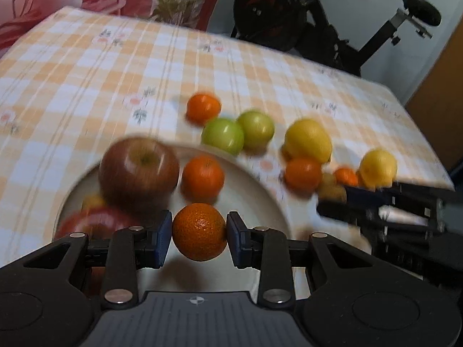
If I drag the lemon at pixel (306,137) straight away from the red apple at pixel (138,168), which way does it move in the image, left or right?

right

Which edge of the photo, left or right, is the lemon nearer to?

right

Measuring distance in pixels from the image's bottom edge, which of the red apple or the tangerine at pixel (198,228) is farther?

the red apple

